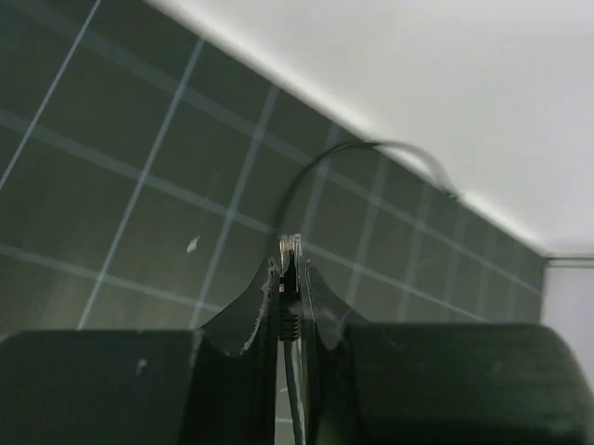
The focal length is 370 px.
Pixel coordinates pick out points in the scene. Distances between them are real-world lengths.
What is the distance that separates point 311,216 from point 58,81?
1.060ft

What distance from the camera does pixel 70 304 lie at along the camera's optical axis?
34.4 cm

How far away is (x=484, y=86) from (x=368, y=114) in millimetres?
155

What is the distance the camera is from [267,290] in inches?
4.31

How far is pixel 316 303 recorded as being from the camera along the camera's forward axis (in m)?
0.098

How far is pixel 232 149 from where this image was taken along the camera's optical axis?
449mm

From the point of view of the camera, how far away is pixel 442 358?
0.032 meters

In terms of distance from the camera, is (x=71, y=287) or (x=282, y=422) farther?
(x=282, y=422)

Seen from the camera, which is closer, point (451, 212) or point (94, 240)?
point (94, 240)

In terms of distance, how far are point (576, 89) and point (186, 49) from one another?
43.2cm

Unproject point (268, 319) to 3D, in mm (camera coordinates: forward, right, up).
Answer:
(93, -7, -24)

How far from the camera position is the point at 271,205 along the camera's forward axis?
0.472m

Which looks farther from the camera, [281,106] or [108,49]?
[281,106]

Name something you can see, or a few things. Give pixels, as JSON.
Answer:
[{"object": "clear plug", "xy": [290, 247]}]

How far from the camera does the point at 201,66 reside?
437 mm

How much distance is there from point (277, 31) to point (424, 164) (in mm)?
333

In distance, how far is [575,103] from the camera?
394 mm

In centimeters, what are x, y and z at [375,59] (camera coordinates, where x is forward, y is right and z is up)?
(41.0, 8.8, 18.7)
